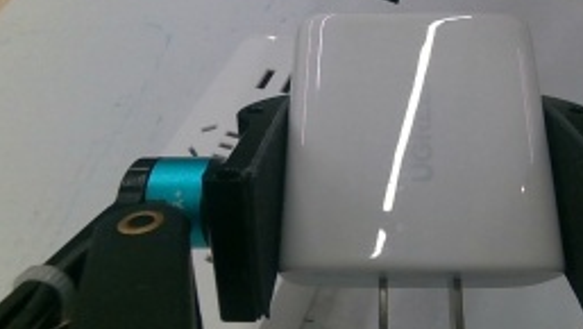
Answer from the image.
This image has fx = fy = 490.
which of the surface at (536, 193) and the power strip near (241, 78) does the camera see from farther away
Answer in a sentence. Of the surface at (536, 193) and the power strip near (241, 78), the one with the larger depth is the power strip near (241, 78).
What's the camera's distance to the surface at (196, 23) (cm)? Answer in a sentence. The picture puts the surface at (196, 23) at a depth of 34.8 centimeters.
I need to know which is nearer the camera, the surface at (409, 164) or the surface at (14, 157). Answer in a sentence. In the comparison between the surface at (409, 164) and the surface at (14, 157), the closer to the camera is the surface at (409, 164).
